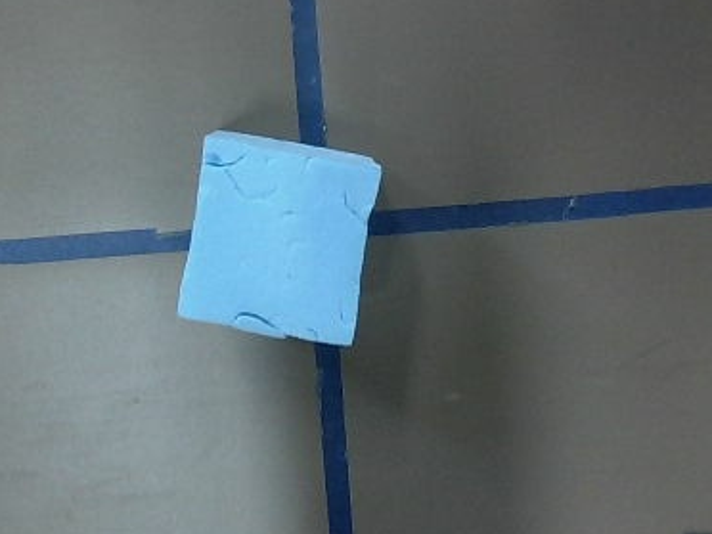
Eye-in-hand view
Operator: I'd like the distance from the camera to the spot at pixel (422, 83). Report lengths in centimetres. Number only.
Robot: 34.1
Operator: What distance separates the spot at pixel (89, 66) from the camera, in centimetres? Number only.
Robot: 33.2
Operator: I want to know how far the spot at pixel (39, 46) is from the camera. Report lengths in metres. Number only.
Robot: 0.330
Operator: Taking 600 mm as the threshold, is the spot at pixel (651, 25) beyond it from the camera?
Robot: no
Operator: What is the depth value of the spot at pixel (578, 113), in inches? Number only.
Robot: 13.6
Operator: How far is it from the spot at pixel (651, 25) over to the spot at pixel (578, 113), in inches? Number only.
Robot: 1.7
